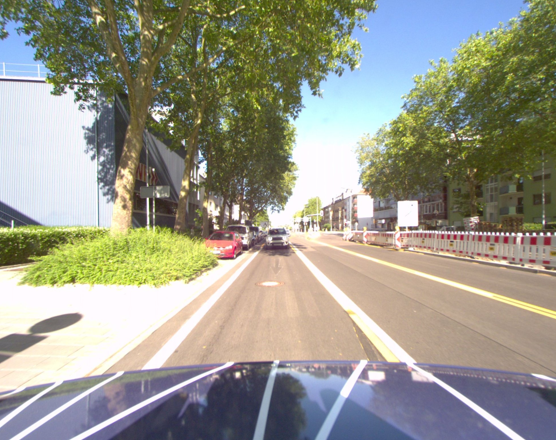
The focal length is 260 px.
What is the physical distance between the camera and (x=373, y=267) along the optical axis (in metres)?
10.6

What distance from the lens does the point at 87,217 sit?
1921 centimetres

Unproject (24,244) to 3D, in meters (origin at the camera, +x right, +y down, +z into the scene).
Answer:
(-9.19, 0.91, 9.32)

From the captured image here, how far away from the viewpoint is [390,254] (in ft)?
48.2

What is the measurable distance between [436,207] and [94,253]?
55.9 metres

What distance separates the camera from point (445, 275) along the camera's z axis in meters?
8.38

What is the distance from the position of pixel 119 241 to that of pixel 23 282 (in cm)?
275

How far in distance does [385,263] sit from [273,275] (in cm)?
529

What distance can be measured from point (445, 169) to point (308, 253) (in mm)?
30696

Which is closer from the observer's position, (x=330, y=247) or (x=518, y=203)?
(x=330, y=247)

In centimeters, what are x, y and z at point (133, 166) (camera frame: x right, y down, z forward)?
(-494, -179, 893)

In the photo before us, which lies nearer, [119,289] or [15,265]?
[119,289]

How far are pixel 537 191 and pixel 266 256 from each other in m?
35.0

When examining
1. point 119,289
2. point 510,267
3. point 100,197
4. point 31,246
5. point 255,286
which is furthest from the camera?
point 100,197

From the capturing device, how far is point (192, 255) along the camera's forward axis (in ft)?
28.9

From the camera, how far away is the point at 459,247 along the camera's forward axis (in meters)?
11.3

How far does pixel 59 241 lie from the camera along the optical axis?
10.7 m

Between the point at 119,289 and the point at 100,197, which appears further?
the point at 100,197

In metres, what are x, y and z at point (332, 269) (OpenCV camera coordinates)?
(2.17, 1.97, 10.29)

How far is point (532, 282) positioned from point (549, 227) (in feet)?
81.1

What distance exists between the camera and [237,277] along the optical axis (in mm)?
9125

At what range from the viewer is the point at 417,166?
3176 cm

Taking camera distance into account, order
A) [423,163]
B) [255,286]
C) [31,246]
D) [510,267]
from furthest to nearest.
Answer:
[423,163] → [31,246] → [510,267] → [255,286]
